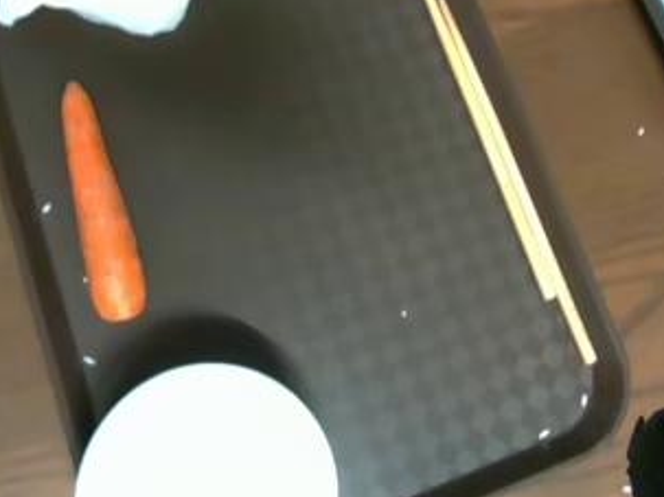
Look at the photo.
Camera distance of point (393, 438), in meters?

Maybe 0.397 meters.

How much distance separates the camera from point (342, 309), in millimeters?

404 millimeters from the camera.

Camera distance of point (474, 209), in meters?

I'd say 0.428 meters.

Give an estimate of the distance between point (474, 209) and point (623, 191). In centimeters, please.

Somewhere around 10.1 centimeters.

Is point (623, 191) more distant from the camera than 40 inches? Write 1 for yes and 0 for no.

0

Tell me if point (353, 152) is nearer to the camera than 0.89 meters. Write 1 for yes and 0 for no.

1

